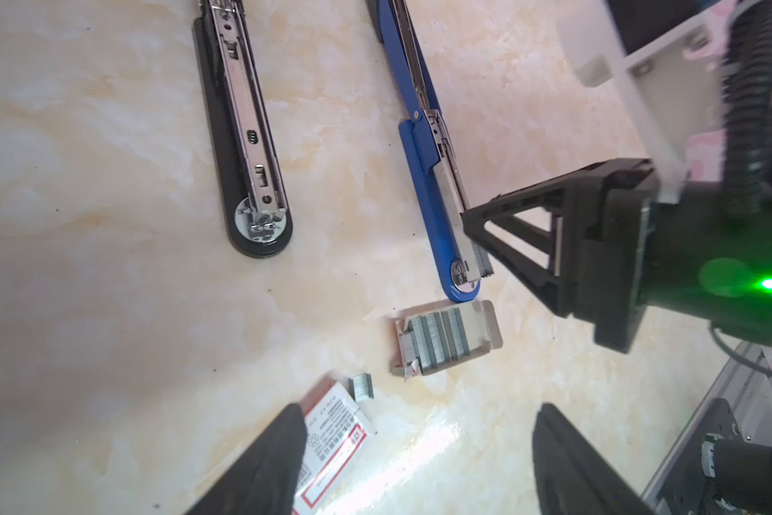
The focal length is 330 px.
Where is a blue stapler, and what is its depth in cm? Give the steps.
Position in the image: (464, 265)
Edges: (400, 136), (444, 123)
Apparent span = √((444 - 400)² + (136 - 123)²) = 46 px
Physical span ≈ 3.9 cm
Distance from the camera = focal length · physical span / apparent span = 330 · 3.9 / 46 = 28.0 cm
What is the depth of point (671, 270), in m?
0.14
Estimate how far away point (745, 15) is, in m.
0.12
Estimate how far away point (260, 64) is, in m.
0.24
